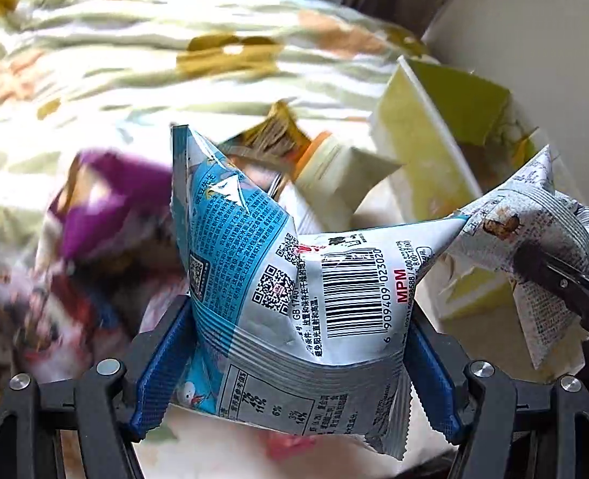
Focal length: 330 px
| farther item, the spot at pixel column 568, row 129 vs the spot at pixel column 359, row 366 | the spot at pixel column 568, row 129 |
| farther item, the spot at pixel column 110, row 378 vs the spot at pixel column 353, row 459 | the spot at pixel column 353, row 459 |
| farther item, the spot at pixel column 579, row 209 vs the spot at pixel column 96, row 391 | the spot at pixel column 579, row 209 |
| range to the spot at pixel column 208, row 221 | 9 cm |
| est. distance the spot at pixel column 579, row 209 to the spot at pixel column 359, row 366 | 18 cm |
